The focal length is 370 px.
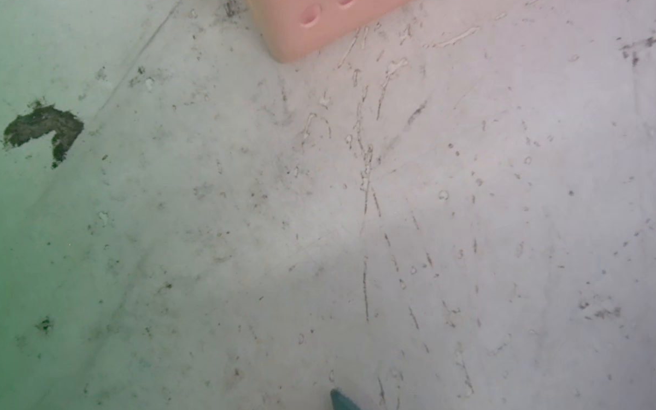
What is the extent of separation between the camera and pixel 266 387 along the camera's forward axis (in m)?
0.12

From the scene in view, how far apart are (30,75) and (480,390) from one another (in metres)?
0.21

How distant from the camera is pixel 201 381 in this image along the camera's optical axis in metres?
0.13

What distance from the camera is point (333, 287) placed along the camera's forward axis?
13.3cm

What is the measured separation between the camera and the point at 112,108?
0.15 metres

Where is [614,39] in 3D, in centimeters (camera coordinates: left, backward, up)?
(-11.3, -15.3, 6.0)

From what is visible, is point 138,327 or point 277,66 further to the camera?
point 277,66

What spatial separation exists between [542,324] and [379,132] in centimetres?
8.9

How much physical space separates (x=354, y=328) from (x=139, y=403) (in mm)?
81

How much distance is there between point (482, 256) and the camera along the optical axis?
5.27 inches

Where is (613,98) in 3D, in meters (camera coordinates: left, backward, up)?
(-0.110, -0.147, 0.038)

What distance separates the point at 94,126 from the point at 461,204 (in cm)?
14.7

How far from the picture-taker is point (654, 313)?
0.13 m

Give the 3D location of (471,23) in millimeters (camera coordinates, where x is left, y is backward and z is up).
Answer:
(-58, -157, 67)

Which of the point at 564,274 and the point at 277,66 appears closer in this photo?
the point at 564,274

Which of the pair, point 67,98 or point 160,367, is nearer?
point 160,367

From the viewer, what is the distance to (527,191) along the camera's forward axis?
0.14m

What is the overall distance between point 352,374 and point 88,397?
9.5 centimetres

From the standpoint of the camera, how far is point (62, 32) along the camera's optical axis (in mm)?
163

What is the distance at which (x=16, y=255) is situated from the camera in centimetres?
14.0
